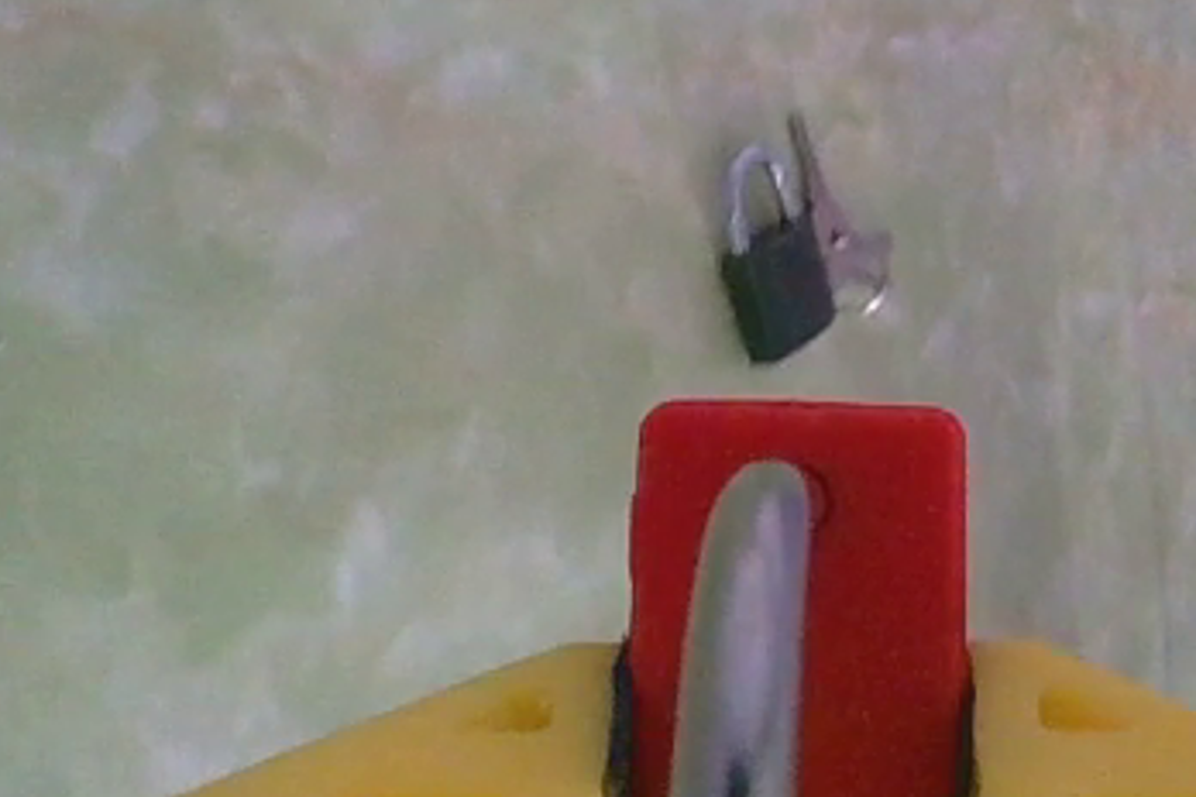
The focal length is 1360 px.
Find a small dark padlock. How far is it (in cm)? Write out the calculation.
Pixel: (771, 266)
Opposite edges: (739, 158), (798, 348)
Apparent span = √((798 − 739)² + (348 − 158)²) = 199 px
Real span ≈ 4.9 cm
Distance from the camera = focal length × real span / apparent span = 1360 × 4.9 / 199 = 33.5 cm
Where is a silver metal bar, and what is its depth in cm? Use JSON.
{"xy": [733, 767], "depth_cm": 6.6}
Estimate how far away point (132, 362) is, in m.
0.21
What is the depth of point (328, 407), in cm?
23.9
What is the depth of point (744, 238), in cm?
33.2
